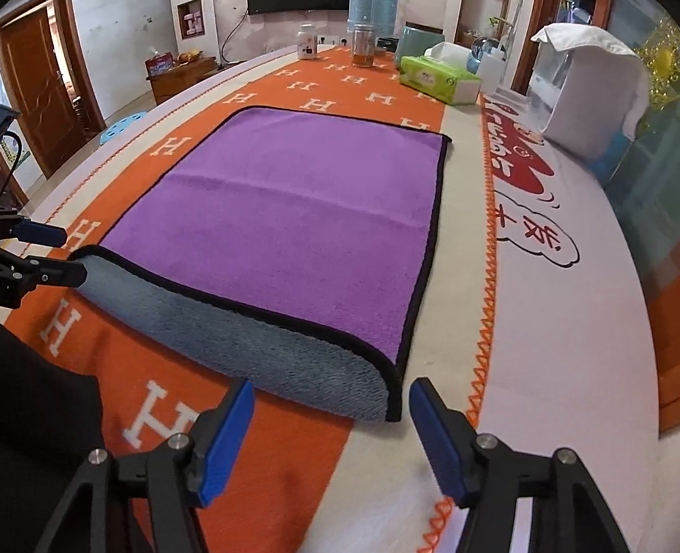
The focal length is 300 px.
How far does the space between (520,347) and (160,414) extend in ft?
0.823

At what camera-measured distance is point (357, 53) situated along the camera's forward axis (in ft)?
1.796

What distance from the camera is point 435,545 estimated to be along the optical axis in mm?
107

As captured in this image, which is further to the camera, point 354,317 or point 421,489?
point 354,317

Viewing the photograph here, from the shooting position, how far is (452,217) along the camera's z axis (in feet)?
0.846

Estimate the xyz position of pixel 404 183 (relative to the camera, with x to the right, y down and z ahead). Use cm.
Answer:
(6.3, -9.1, 27.4)

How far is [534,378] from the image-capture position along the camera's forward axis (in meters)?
0.171

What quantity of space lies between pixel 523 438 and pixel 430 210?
0.200m

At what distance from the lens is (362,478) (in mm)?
133

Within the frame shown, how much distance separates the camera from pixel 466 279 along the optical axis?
21.7cm

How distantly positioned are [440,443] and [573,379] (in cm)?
18.9

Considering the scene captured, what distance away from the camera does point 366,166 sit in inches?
11.33

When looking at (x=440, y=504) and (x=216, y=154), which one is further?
(x=216, y=154)

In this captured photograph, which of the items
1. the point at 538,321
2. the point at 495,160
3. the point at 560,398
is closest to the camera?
the point at 560,398

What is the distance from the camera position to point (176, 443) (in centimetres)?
6.4

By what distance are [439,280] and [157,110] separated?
1.909 ft

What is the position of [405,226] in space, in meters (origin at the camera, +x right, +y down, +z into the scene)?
(0.054, -0.041, 0.239)

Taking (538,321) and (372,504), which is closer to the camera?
(372,504)

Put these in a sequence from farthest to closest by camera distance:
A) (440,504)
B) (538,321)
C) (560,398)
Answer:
(538,321), (560,398), (440,504)

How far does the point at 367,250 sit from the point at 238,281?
97 mm

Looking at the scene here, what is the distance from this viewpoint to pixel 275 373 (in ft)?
0.503

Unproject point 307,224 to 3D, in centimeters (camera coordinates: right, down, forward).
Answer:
(-2.6, -4.1, 23.4)

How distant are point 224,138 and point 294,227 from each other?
196 millimetres
